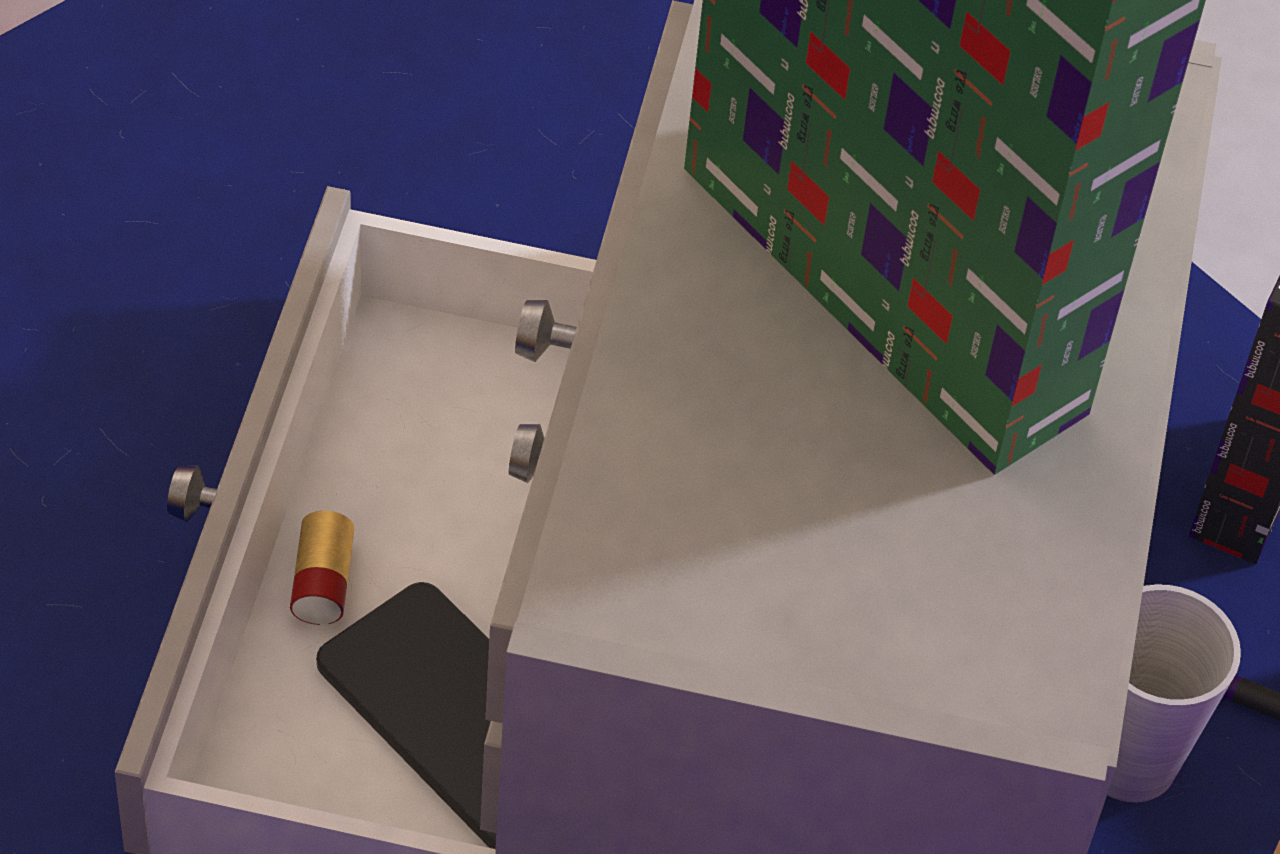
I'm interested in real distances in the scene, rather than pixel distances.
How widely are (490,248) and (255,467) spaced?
0.181m

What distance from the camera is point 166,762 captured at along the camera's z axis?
59.14 inches

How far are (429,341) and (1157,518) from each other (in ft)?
1.259

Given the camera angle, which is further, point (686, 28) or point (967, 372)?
point (686, 28)

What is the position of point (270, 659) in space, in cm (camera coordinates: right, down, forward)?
(-17.7, 11.1, 160.6)

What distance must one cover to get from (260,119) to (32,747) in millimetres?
412

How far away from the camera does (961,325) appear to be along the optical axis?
1329 millimetres

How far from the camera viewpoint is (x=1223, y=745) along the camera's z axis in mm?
1631

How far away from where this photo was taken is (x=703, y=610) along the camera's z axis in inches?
51.85

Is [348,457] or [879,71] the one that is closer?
[879,71]

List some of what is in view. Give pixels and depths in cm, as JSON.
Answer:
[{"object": "battery", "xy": [322, 567], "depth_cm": 160.8}]

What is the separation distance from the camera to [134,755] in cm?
148.8

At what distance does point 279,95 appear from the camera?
1848 millimetres

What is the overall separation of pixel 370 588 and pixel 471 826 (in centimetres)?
14.4

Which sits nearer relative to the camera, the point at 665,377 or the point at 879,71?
the point at 879,71

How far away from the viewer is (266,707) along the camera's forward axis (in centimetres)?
159.0

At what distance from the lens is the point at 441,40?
1880mm

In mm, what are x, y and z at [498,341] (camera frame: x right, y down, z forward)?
(-73, -44, 1731)
